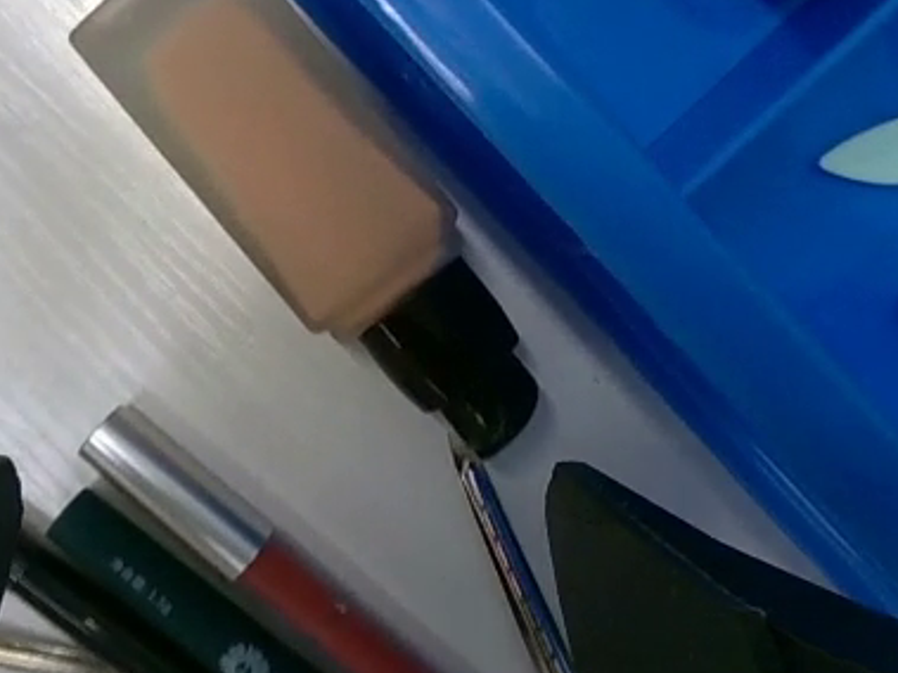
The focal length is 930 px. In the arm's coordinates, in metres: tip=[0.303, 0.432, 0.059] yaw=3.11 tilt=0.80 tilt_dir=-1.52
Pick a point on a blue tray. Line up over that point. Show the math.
Blue tray: pixel (638, 95)
Spot straight below the gripper: (303, 441)
Offset right in the picture ≈ 0.062 m
Offset up in the picture ≈ 0.066 m
Picture right, in the arm's axes = (cos(yaw), sin(yaw)) = (cos(3.11), sin(3.11)) = (-1.000, 0.032)
Picture up, in the arm's axes = (-sin(yaw), cos(yaw)) = (-0.032, -1.000)
Move = offset right × picture right + offset up × picture up = 0.062 × (-1.000, 0.032) + 0.066 × (-0.032, -1.000) = (-0.064, -0.064) m
New position = tip + move = (0.303, 0.432) + (-0.064, -0.064) = (0.239, 0.368) m
Length of the move = √((-0.064)² + (-0.064)²) = 0.091 m
Lined up before the move (within 0.02 m)? 0.091 ≥ 0.02, so no
